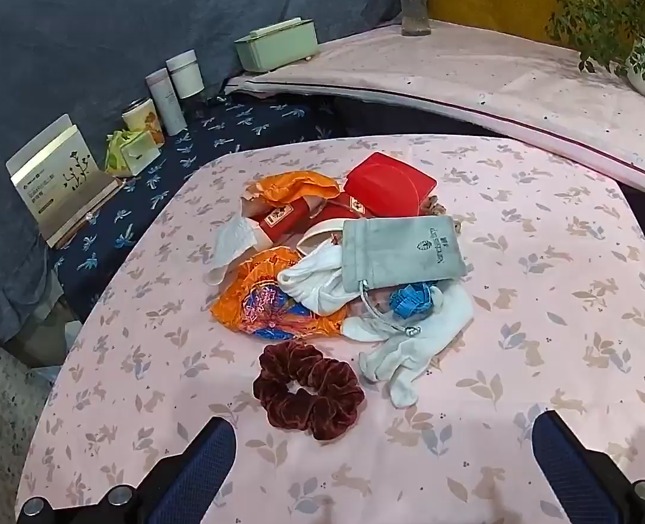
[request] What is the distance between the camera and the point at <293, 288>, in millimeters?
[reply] It's roughly 312 mm from the lens.
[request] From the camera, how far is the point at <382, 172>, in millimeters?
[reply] It's roughly 345 mm from the lens.
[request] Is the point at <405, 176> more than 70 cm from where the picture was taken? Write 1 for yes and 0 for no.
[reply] 0
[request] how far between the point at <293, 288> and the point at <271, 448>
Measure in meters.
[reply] Estimated: 0.133 m.
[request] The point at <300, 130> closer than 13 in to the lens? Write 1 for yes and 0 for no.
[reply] 0
